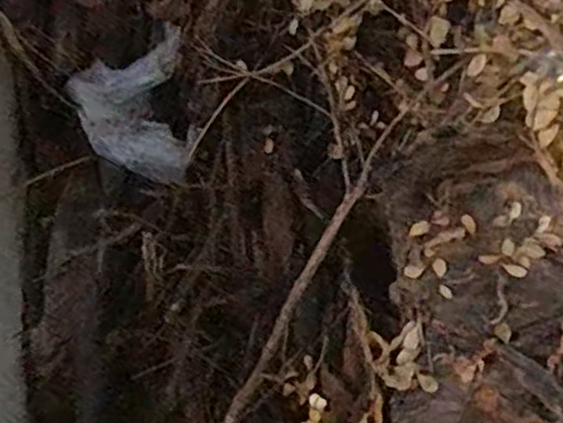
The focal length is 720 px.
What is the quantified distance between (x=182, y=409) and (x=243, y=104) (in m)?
0.401

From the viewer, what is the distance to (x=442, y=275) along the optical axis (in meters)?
0.633

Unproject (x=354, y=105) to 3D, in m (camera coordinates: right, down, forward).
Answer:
(0.075, -0.110, 0.739)

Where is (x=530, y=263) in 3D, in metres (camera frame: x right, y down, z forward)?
(0.218, 0.045, 0.625)

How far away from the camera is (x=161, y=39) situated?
0.924 meters

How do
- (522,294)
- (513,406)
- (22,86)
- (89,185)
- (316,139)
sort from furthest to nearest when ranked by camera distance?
(22,86) > (89,185) > (316,139) > (522,294) > (513,406)

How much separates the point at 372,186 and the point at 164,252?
35.4 centimetres

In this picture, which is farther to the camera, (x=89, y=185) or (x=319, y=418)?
(x=89, y=185)

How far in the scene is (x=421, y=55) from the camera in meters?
0.700

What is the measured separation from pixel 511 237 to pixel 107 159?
20.12 inches

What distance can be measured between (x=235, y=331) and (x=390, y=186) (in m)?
0.339

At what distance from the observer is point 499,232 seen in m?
0.647

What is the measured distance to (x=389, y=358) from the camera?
1.960 ft

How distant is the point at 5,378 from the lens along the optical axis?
1.012 meters

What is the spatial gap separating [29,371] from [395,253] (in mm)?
647

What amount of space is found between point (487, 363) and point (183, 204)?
47.1 cm

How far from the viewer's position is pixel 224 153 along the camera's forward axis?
2.945 ft

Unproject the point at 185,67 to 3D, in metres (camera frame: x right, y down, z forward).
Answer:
(-0.124, -0.187, 0.929)

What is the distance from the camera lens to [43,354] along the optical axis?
103.9cm

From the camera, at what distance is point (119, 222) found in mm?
953

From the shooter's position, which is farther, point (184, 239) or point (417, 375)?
point (184, 239)

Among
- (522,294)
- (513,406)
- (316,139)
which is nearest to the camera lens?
(513,406)

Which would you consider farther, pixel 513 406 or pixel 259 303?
pixel 259 303
